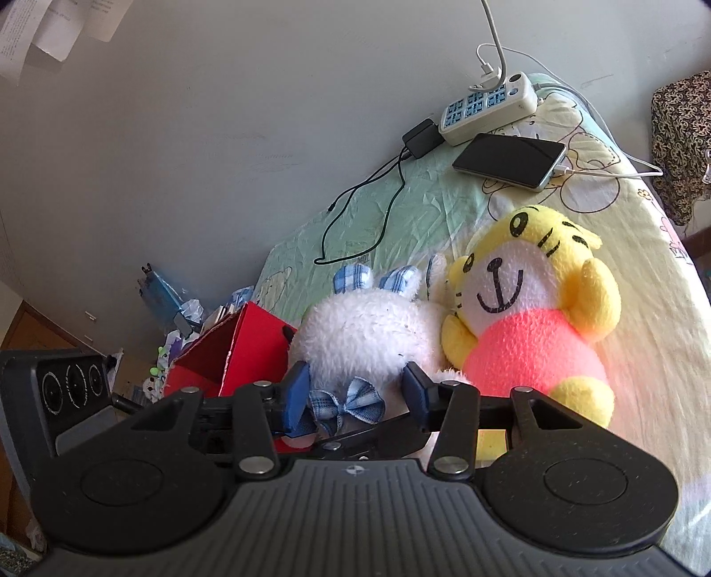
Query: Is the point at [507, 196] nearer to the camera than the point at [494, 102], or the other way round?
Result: point at [507, 196]
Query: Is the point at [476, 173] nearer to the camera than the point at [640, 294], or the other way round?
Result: point at [640, 294]
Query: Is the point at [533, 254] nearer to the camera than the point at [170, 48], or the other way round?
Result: point at [533, 254]
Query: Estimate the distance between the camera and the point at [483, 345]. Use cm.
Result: 20.2
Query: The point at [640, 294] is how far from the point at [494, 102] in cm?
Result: 34.7
